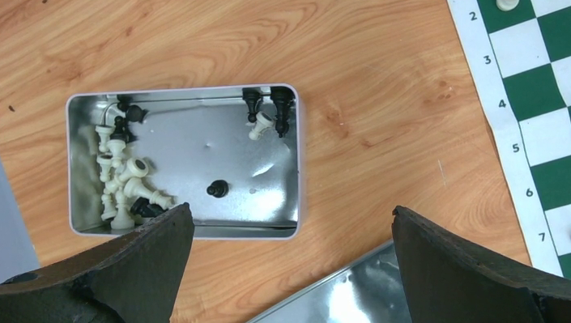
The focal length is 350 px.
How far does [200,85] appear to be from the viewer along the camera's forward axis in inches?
12.58

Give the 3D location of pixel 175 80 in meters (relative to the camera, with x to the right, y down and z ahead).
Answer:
(-0.100, -0.074, 0.324)

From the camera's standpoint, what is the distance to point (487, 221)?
276 mm

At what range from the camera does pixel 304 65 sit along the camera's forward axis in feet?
0.993

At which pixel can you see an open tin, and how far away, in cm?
(286,218), 30.7 cm

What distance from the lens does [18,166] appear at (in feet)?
1.159

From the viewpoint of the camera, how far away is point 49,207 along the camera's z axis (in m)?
0.347

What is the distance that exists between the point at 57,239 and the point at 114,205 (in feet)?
0.268

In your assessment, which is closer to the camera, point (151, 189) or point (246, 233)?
point (246, 233)

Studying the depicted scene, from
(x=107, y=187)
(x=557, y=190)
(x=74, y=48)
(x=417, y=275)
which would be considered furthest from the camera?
(x=74, y=48)

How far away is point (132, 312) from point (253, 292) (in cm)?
23.1

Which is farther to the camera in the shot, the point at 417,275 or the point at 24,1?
the point at 24,1

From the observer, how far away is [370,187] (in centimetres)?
29.3

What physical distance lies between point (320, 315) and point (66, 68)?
33.1 cm

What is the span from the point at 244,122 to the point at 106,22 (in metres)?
0.165

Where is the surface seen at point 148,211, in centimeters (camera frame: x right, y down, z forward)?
(-12.1, 4.5, 31.1)

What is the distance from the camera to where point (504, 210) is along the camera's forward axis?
274 millimetres

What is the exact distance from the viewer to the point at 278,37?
0.307 m
